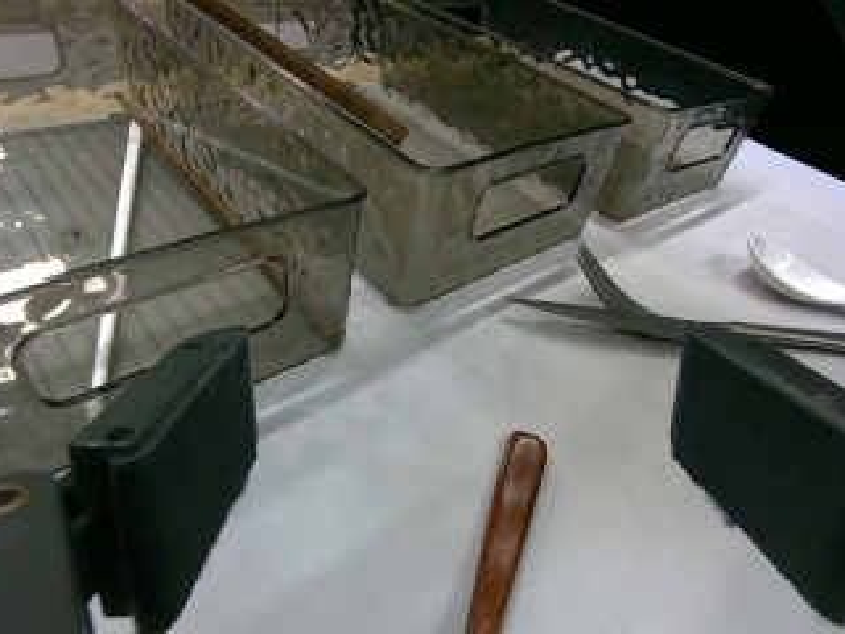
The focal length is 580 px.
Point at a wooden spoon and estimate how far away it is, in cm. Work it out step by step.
Pixel: (508, 521)
Edge pixels: (484, 529), (524, 539)
Size in the image = √((524 - 484)² + (539 - 529)²) = 41 px
Physical size ≈ 1.4 cm
Distance = focal length · physical size / size in the image = 580 · 1.4 / 41 = 19.8 cm
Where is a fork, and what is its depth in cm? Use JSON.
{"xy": [608, 291], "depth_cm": 29.8}
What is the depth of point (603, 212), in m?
0.374
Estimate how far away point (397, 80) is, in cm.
46.6
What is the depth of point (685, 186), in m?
0.402
